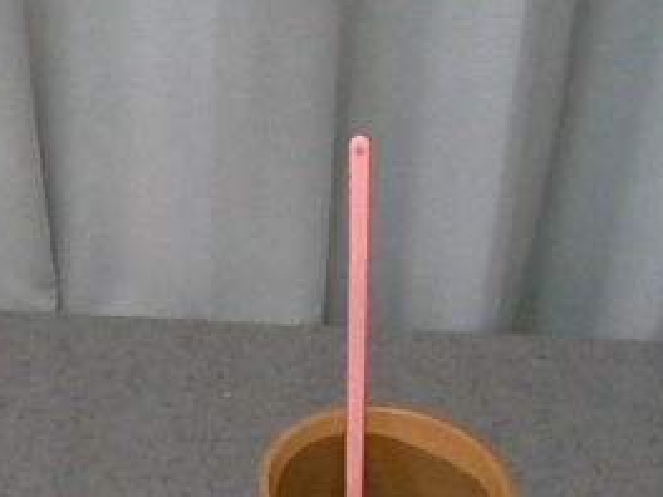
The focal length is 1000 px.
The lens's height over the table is 35.6 cm.
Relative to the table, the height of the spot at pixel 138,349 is 0.0 cm.
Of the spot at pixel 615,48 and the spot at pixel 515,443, the spot at pixel 615,48 is higher.
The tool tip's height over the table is 28.5 cm.
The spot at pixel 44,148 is 10.5 cm above the table.
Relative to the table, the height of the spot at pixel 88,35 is 17.7 cm.
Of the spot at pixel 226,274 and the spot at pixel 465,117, the spot at pixel 226,274 is lower.
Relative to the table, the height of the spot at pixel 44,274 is 2.4 cm.
